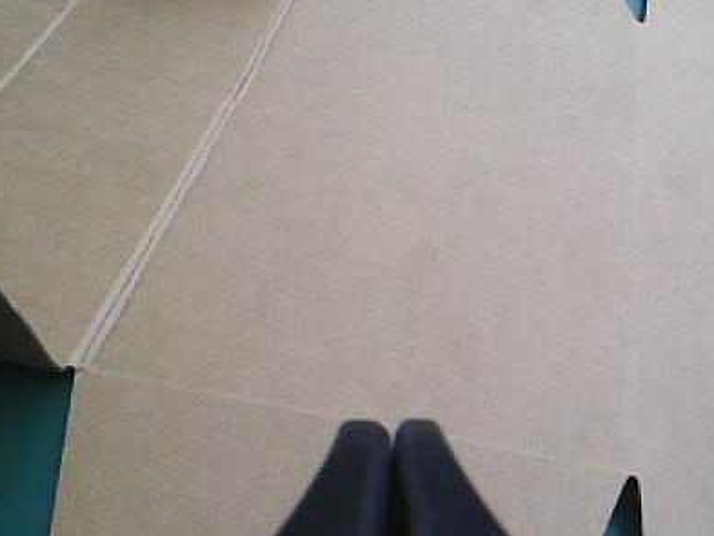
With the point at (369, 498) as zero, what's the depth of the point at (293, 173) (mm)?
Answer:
approx. 279 millimeters
